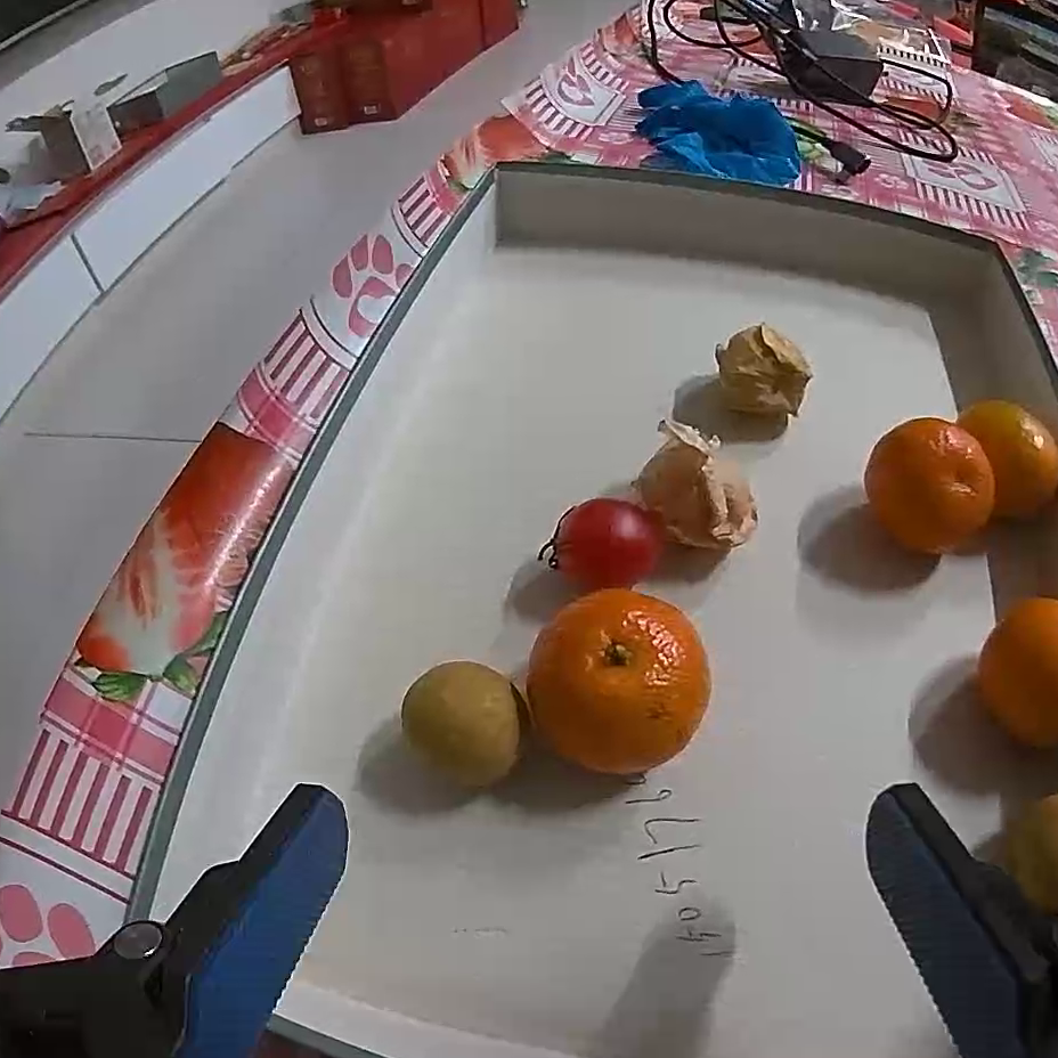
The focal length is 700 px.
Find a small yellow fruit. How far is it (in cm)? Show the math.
Location: (460, 711)
Edges: (413, 684), (518, 754)
Apparent span = √((518 − 413)² + (754 − 684)²) = 126 px
Real span ≈ 2.6 cm
Distance from the camera = focal length × real span ÷ apparent span = 700 × 2.6 ÷ 126 = 14.4 cm
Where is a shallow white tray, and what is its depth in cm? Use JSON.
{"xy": [675, 949], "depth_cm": 13.4}
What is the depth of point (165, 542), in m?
0.160
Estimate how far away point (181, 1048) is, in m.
0.053
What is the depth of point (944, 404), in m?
0.216
